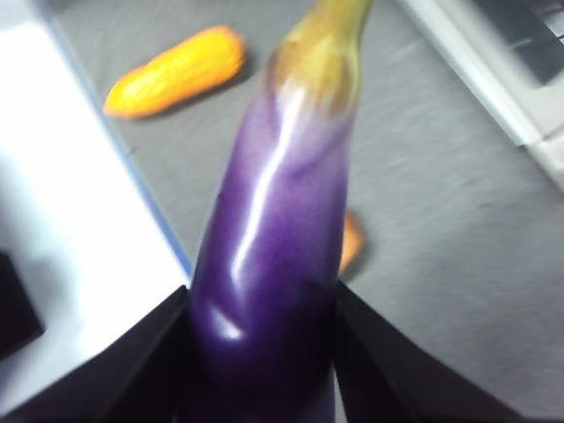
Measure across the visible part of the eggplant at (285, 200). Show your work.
Real span ≈ 2.9 cm
Edge pixels: (218, 194), (345, 206)
Apparent span = √((345 − 218)² + (206 − 194)²) = 128 px
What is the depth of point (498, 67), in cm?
38.0
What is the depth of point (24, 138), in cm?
43.4
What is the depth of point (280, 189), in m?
0.092
